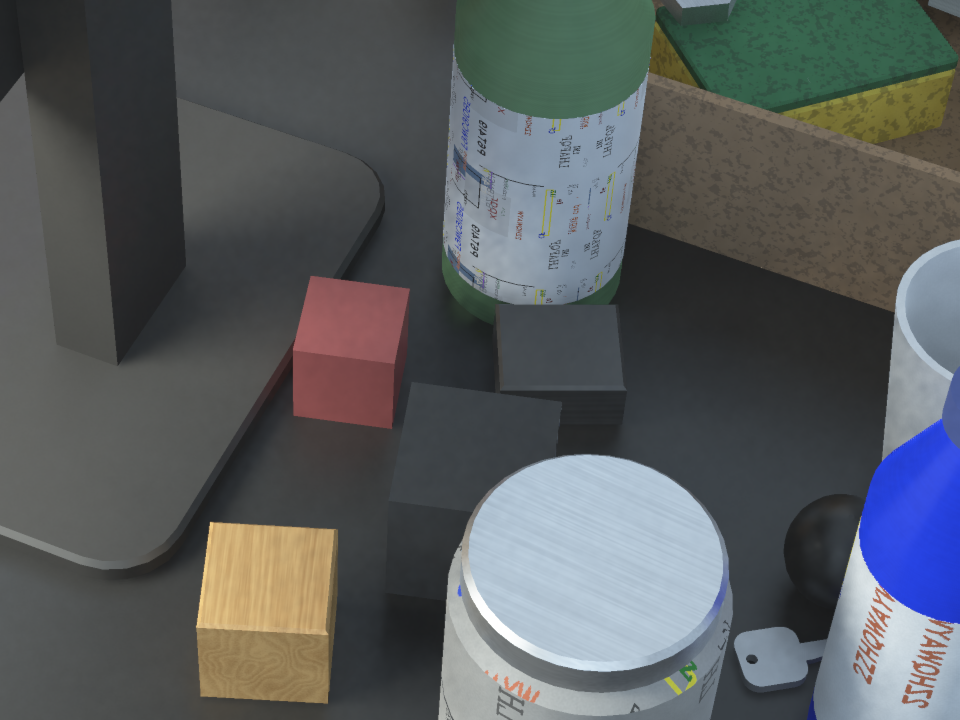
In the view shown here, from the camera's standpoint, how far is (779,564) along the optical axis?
2.878 ft

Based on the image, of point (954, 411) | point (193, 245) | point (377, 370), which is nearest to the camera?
point (954, 411)

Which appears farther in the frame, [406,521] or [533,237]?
[533,237]

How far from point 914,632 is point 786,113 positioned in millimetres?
293

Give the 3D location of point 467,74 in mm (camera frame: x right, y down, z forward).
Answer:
(-4, -99, 866)

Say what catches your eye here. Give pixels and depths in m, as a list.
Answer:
- block (562, 358): 0.905 m
- jar (586, 598): 0.729 m

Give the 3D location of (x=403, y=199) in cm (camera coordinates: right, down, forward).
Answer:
(-3.0, -6.3, 98.4)

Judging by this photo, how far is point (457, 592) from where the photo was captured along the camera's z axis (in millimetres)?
750

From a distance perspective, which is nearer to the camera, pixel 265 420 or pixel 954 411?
pixel 954 411

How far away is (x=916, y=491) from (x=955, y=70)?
368 millimetres

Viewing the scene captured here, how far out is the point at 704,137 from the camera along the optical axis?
93.3 centimetres

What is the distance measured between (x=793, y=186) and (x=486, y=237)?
0.12 m

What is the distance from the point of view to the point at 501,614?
2.376 ft

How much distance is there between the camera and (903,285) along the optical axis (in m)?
0.84

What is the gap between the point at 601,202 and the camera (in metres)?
0.90

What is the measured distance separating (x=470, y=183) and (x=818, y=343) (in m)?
0.15

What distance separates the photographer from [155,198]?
88.9 centimetres

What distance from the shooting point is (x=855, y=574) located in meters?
0.76
